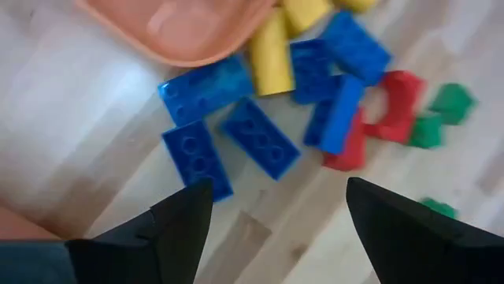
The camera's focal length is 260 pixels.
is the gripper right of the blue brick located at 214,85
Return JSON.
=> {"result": true}
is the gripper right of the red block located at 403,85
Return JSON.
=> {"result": false}
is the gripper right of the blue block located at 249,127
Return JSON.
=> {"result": true}
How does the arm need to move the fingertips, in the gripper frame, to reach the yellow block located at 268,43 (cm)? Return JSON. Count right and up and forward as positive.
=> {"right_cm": 0.0, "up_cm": 6.1, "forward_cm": 9.7}
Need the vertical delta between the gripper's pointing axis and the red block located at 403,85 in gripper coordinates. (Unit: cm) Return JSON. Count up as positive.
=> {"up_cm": 2.8}
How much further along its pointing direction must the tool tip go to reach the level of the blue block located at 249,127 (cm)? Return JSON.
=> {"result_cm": 9.1}
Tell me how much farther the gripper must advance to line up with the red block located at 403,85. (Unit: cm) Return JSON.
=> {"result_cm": 13.2}
